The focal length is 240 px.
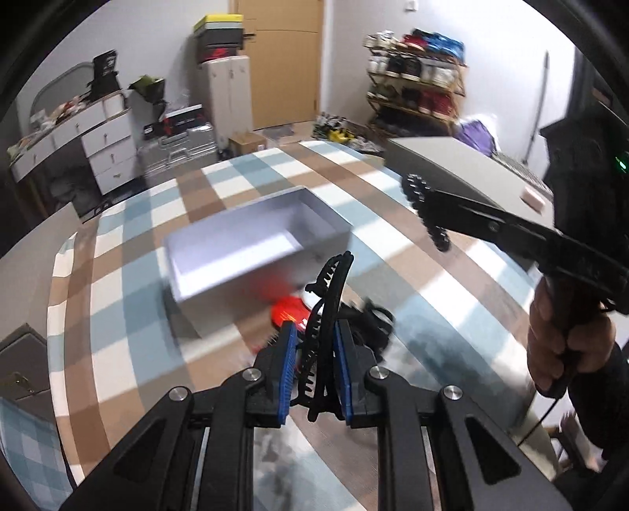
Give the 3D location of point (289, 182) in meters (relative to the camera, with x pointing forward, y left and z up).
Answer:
(0.420, 0.045, 0.157)

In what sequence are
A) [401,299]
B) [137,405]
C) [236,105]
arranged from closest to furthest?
1. [137,405]
2. [401,299]
3. [236,105]

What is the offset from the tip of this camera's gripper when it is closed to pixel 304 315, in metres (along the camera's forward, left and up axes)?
(0.101, 0.010, -0.011)

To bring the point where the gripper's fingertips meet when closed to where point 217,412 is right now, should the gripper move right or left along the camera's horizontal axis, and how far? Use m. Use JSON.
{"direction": "left", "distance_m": 0.028}

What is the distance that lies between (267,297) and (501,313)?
0.952ft

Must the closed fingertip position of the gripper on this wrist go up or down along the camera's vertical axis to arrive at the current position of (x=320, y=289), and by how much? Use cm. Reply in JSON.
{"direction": "up", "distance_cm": 2.3}

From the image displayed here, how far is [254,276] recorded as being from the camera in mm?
201

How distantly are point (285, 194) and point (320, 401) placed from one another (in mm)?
238

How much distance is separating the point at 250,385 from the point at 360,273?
22.4 cm

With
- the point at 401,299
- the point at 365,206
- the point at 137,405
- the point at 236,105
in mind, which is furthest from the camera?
the point at 236,105

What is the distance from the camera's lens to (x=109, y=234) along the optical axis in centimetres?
31.8

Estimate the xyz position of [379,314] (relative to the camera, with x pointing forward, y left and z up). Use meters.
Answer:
(0.215, -0.060, -0.042)

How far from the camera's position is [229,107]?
4.075 ft

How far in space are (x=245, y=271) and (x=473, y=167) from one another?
21.89 inches

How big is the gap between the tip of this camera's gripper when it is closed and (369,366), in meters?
0.051

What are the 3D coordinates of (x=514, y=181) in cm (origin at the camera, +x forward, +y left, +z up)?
(44.3, -52.2, 23.0)

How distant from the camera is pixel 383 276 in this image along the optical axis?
10.95 inches

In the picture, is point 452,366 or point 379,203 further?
point 379,203

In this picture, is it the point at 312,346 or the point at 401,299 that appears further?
the point at 401,299

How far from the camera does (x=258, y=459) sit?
144 millimetres

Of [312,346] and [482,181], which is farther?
[482,181]

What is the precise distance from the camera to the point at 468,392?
0.593 feet

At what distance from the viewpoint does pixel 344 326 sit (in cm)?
10.9

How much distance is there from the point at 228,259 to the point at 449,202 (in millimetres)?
250

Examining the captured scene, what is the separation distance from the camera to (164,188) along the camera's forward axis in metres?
0.413

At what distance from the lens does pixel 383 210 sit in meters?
0.371

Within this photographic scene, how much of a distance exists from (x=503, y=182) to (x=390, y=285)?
0.442 metres
